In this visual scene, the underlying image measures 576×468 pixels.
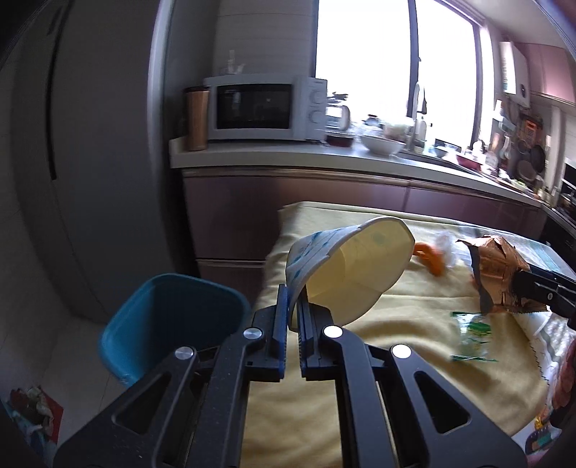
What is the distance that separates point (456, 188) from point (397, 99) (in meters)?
0.78

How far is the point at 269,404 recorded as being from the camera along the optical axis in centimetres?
13.3

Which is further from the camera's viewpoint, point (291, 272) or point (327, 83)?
point (327, 83)

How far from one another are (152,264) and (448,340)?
0.77m

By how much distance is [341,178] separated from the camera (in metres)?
0.63

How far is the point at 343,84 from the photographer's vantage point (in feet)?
3.44

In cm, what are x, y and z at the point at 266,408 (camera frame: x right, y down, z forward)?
(-1.8, 13.5, 13.0)

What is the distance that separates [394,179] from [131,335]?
0.78 m

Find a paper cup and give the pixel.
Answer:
[355, 266]

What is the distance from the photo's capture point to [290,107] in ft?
2.19

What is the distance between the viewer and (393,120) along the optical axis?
99.6 centimetres

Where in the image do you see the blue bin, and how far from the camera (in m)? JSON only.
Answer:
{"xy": [169, 324], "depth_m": 0.348}

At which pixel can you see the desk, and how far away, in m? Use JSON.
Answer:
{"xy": [396, 324], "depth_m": 0.203}

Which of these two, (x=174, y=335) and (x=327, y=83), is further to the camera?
(x=327, y=83)

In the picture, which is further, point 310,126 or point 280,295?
point 310,126

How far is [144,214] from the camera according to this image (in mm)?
542

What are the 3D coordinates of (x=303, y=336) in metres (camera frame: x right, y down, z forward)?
(0.005, 0.040, 0.079)

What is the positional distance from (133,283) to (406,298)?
85.0 centimetres

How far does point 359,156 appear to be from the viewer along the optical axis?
622mm

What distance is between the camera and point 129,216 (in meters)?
0.54
